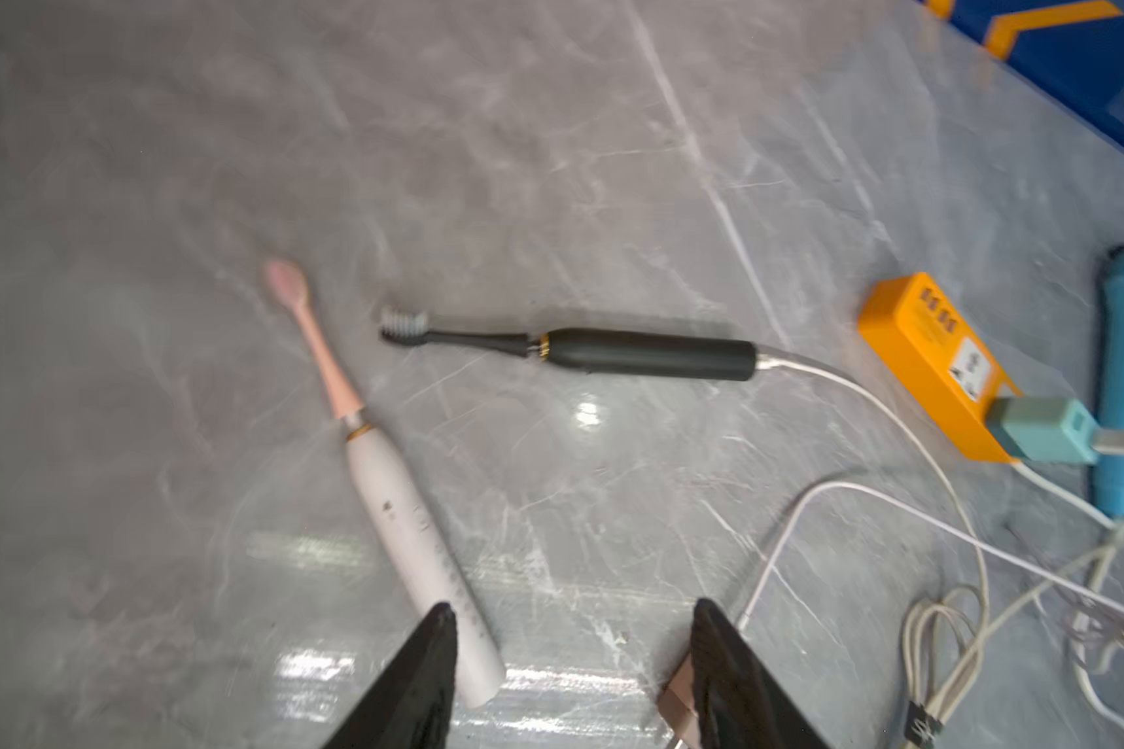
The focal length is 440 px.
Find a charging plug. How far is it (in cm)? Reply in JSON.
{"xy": [676, 704], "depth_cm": 25.2}
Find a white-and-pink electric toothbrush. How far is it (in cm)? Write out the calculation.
Position in the image: (414, 541)
Opposite edges: (271, 261), (492, 696)
Apparent span = √((492 − 271)² + (696 − 261)²) = 488 px
Real span ≈ 22.7 cm
Distance from the camera = focal length × real span ÷ apparent span = 440 × 22.7 ÷ 488 = 20.5 cm
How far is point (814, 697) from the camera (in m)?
0.297
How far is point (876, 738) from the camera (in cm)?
31.1
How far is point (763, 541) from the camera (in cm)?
29.3
